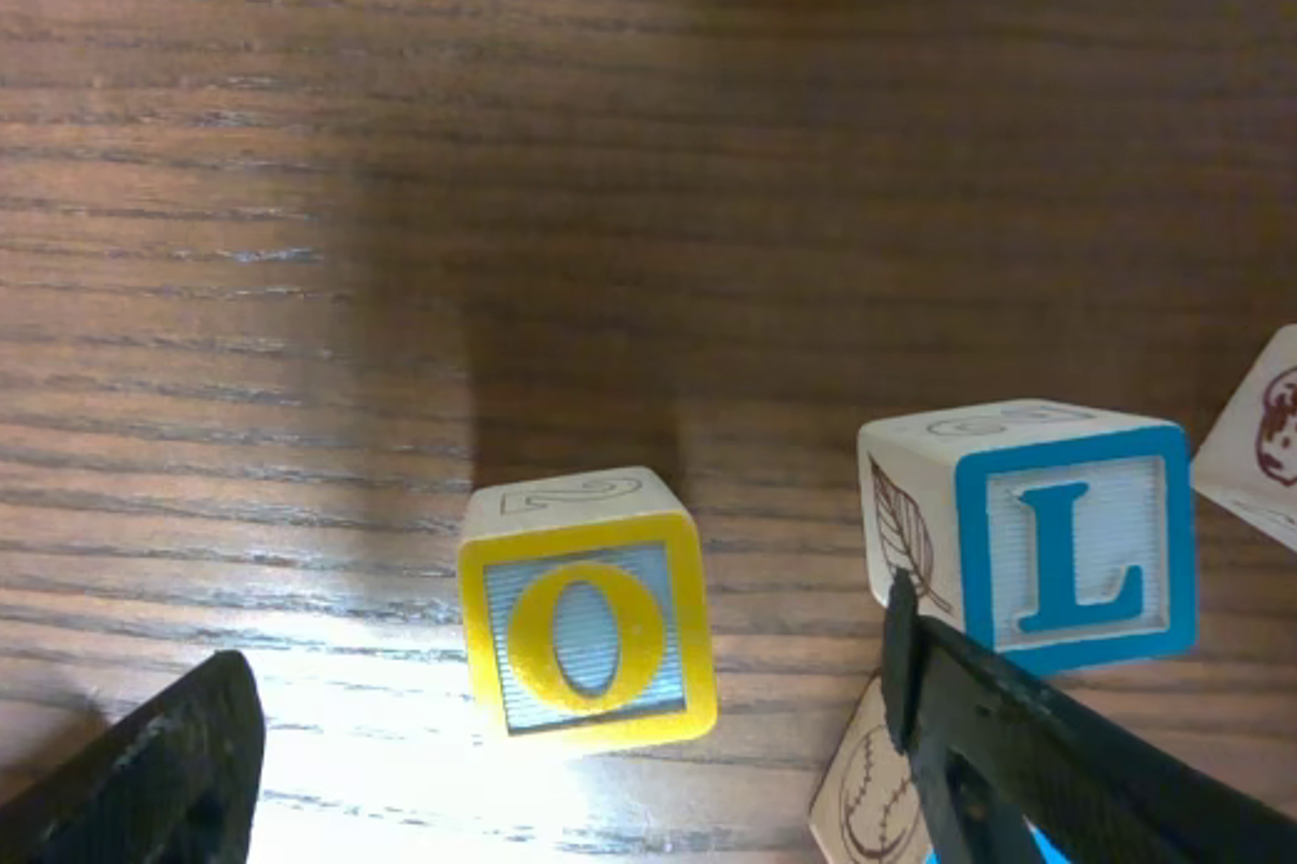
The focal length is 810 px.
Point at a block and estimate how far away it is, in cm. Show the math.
Location: (581, 586)
Edges: (467, 627), (702, 598)
Size in pixels = sqrt((702 - 467)^2 + (627 - 598)^2) = 237 px
Actual size: about 2.9 cm
Distance = focal length * actual size / size in pixels = 810 * 2.9 / 237 = 9.9 cm
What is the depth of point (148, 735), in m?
0.072
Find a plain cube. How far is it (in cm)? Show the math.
Location: (1273, 464)
Edges: (1277, 334), (1277, 536)
Size in pixels = 536 - 334 = 202 px
Actual size: about 3.2 cm
Distance = focal length * actual size / size in pixels = 810 * 3.2 / 202 = 12.8 cm
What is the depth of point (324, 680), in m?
0.129
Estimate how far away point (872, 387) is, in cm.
12.8
